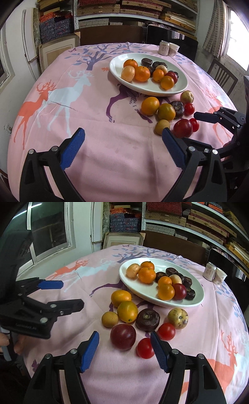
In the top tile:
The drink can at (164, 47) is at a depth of 0.466 metres.
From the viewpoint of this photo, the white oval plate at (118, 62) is 0.309 metres away.
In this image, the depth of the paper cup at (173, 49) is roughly 0.465 metres.
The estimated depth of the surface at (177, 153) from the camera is 0.068 metres.
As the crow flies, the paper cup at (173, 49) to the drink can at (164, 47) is 0.068 metres.
